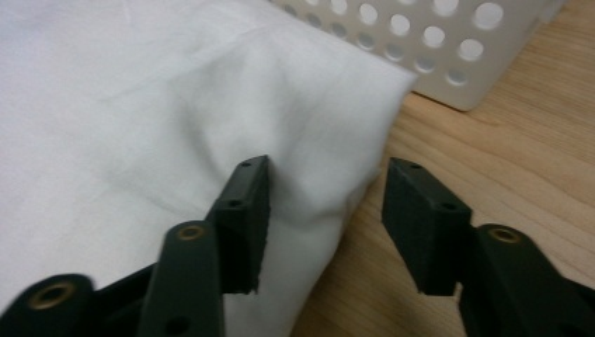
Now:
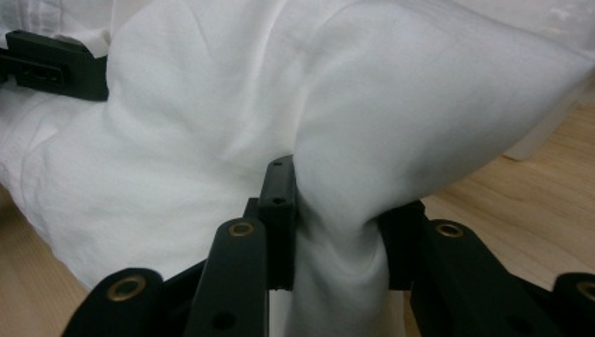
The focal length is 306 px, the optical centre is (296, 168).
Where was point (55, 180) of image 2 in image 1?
out of view
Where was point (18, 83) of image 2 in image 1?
moved
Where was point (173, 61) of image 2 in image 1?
out of view
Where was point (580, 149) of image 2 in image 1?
[561, 70]
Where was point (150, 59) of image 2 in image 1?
out of view
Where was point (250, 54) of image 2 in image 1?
out of view
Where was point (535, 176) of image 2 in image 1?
[513, 99]
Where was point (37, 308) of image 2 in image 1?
out of view
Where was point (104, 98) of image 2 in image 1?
out of view
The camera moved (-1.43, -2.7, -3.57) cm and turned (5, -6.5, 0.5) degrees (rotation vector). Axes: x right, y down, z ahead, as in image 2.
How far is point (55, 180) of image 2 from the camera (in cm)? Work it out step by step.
Match in image 1: out of view, so can't triangulate
Depth ≈ 12.1 cm
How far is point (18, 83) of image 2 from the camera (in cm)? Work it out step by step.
Match in image 1: it moved, so can't triangulate
Depth ≈ 12.5 cm
